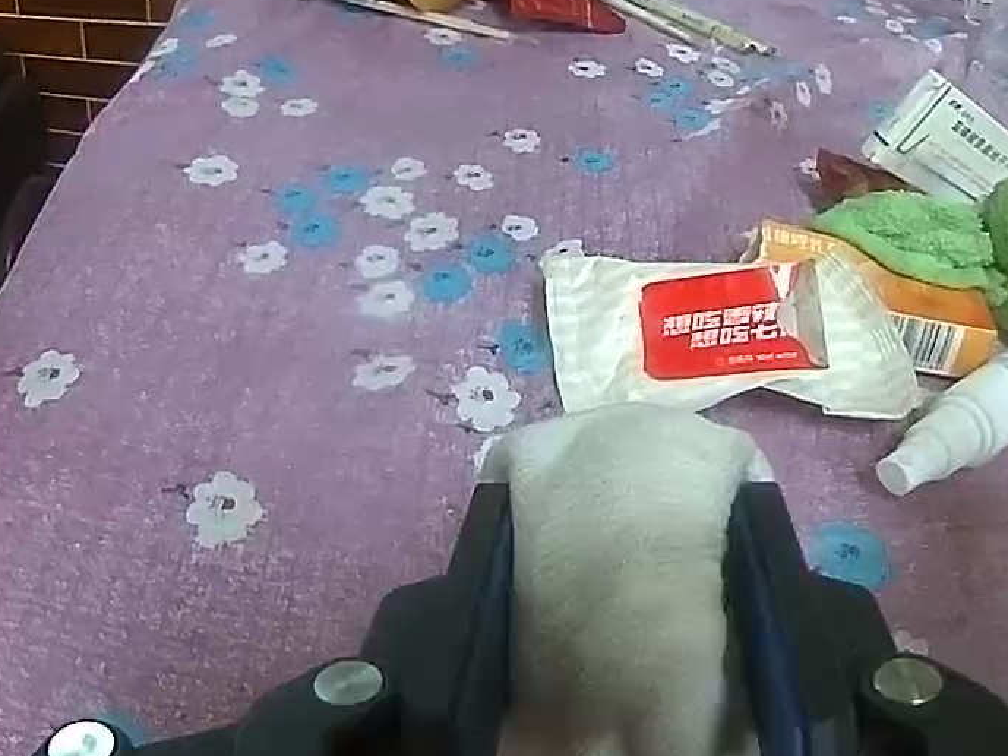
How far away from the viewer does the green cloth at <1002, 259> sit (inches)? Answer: 14.2 inches.
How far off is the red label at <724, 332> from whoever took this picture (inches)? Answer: 11.8 inches.
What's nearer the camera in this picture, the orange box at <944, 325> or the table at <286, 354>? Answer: The table.
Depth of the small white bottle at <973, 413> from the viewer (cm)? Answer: 29.2 centimeters.
